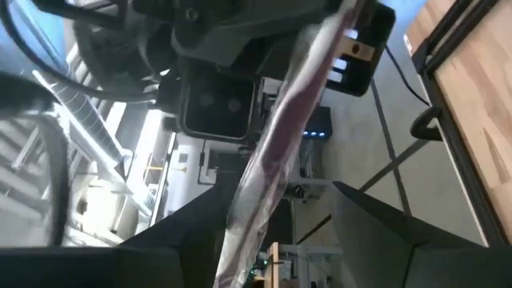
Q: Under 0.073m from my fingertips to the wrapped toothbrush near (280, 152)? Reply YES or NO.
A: YES
